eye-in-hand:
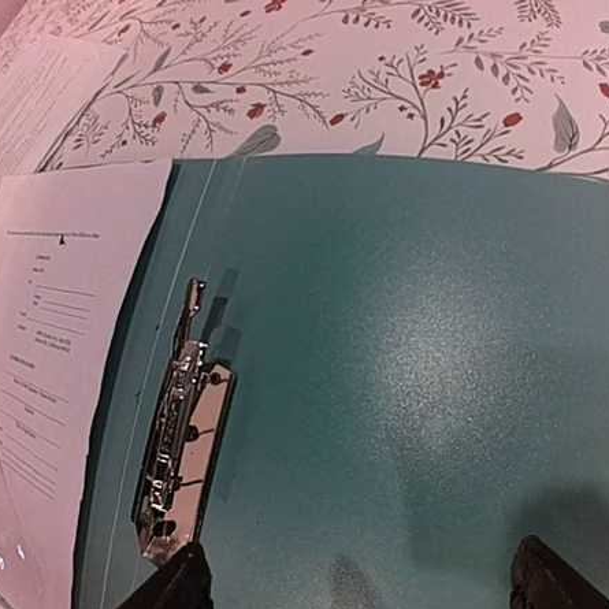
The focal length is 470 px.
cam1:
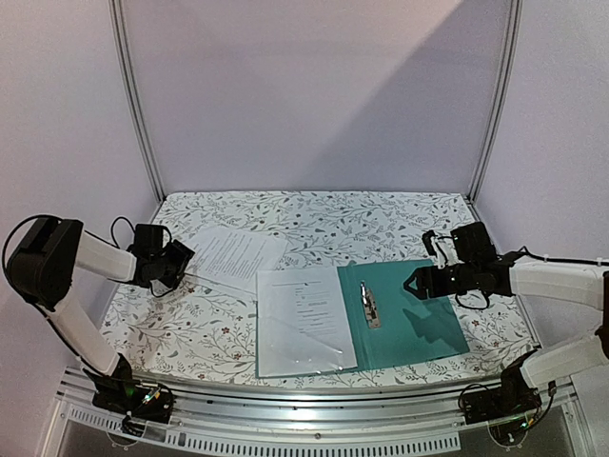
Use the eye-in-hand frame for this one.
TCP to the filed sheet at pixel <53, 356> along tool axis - 0.144 meters
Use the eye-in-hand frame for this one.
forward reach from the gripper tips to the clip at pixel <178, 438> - 0.083 meters
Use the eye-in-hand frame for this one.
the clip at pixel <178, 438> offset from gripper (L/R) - left 0.074 meters
